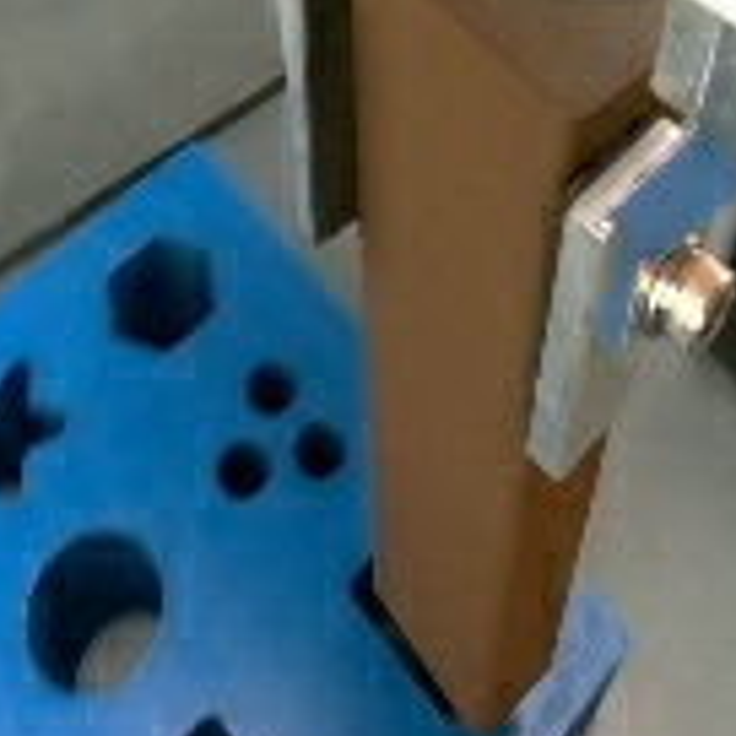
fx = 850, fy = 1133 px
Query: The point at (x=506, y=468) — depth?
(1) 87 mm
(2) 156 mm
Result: (2)
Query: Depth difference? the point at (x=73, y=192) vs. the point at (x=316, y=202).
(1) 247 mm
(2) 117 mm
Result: (1)
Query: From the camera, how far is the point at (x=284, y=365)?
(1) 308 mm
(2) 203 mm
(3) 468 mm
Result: (1)
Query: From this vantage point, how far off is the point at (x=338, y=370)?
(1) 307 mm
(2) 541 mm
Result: (1)
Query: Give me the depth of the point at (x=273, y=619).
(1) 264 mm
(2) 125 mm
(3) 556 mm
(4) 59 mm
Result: (1)
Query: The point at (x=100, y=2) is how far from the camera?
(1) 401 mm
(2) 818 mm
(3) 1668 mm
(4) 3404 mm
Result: (1)
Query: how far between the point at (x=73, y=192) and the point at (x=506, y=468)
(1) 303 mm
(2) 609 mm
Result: (1)
